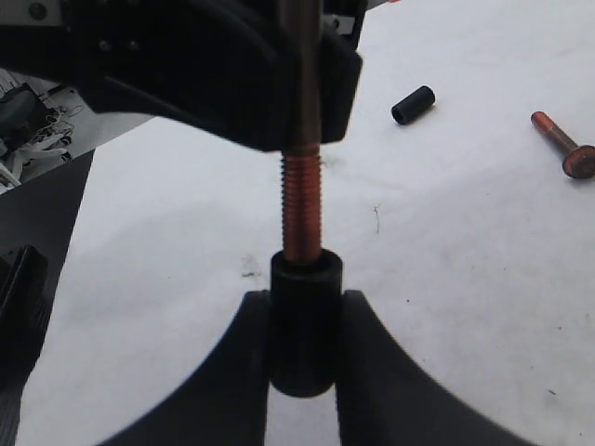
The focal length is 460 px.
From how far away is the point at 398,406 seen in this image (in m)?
0.069

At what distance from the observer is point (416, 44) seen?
0.506 metres

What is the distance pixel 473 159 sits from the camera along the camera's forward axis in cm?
31.9

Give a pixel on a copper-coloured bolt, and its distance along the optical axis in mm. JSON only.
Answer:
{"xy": [560, 145], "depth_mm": 292}

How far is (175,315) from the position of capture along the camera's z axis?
30.3 cm

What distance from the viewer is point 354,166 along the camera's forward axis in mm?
364

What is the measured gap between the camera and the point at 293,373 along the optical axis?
0.108 metres

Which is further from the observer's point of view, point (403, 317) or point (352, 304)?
point (403, 317)

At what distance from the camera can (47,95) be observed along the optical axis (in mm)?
3585

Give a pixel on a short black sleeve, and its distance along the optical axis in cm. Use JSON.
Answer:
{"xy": [414, 104], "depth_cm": 37.1}

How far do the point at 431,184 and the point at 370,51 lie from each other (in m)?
0.280

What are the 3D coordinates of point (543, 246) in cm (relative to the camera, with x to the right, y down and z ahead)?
(12.8, 2.3, 24.3)

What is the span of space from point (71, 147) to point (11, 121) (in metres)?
0.388

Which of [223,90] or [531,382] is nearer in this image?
[223,90]

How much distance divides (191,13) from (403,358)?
0.267ft

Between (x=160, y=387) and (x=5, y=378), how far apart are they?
0.137 meters

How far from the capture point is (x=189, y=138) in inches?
20.76

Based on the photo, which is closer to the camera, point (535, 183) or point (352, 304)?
point (352, 304)

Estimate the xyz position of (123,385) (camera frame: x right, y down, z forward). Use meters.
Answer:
(-0.106, 0.108, 0.272)
